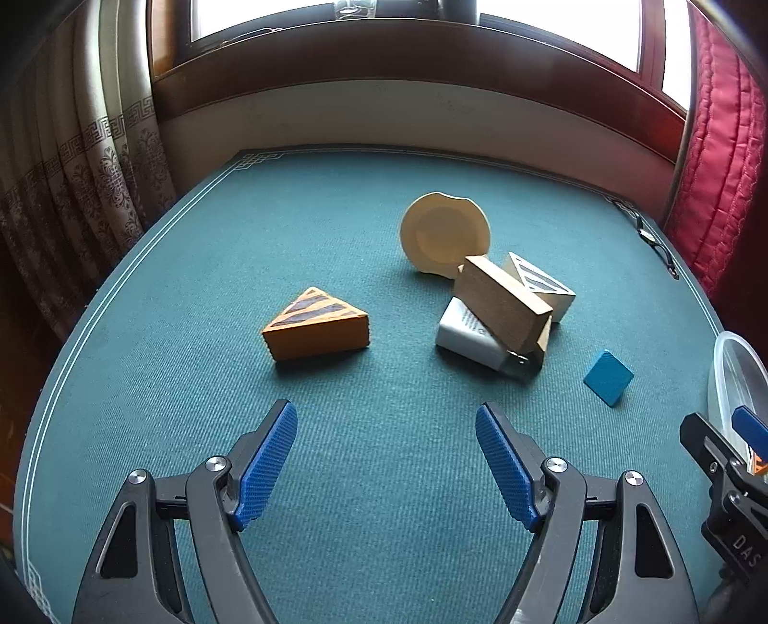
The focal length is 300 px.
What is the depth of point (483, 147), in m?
0.407
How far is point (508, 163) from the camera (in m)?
0.407
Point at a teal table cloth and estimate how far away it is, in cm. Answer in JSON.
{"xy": [385, 521], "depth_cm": 11.7}
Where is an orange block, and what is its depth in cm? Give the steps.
Location: (318, 323)
Opposite edges: (263, 328), (365, 313)
Size in pixels = √((365 - 263)² + (328 - 313)²) = 103 px
Real size ≈ 5.6 cm
Depth = focal length × real size / size in pixels = 300 × 5.6 / 103 = 16.3 cm
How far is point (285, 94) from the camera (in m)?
0.366
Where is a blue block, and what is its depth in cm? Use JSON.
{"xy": [609, 376], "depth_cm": 15.3}
